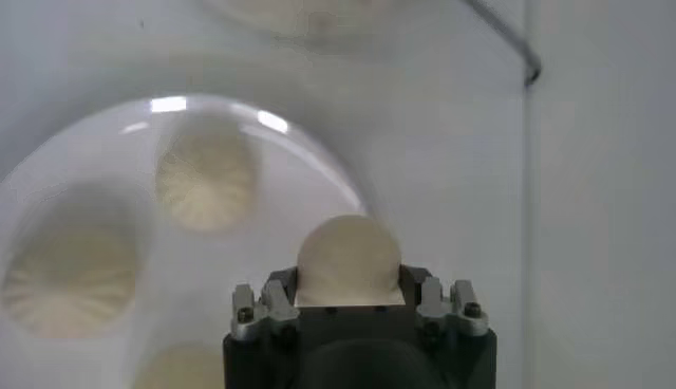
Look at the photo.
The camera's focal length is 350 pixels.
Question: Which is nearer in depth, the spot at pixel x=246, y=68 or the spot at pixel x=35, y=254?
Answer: The spot at pixel x=35, y=254.

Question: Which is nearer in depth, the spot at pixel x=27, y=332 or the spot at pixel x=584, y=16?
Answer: The spot at pixel x=27, y=332.

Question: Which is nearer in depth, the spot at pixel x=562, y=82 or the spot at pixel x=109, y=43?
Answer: The spot at pixel x=109, y=43.

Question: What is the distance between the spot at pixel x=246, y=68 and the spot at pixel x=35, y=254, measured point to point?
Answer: About 22.0 cm.

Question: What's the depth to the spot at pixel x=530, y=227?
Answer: About 42.8 cm.

